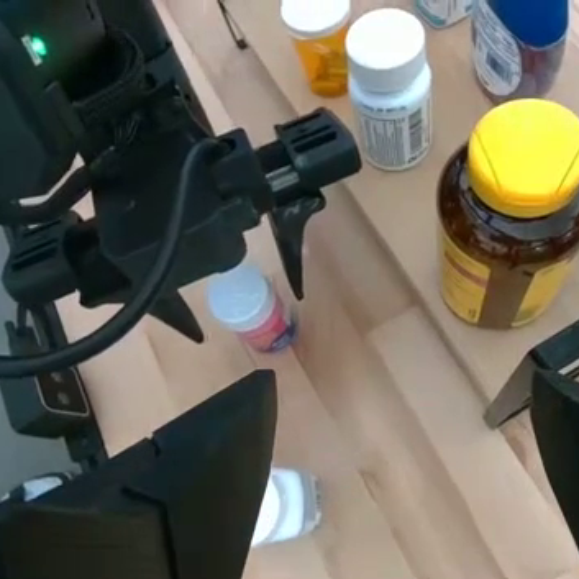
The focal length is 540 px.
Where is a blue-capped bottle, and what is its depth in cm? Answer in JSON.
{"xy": [519, 25], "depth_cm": 30.4}
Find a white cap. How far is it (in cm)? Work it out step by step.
Position in the image: (387, 33)
Edges: (346, 50), (423, 50)
Size in the image = 423 - 346 = 77 px
Physical size: about 4.2 cm
Depth = focal length * physical size / size in the image = 540 * 4.2 / 77 = 29.5 cm
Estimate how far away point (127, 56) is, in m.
0.201
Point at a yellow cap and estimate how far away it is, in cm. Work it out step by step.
Position in the image: (530, 138)
Edges: (529, 99), (529, 217)
Size in the image = 217 - 99 = 118 px
Physical size: about 4.9 cm
Depth = focal length * physical size / size in the image = 540 * 4.9 / 118 = 22.4 cm
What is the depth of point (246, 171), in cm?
21.5
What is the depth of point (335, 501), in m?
0.342
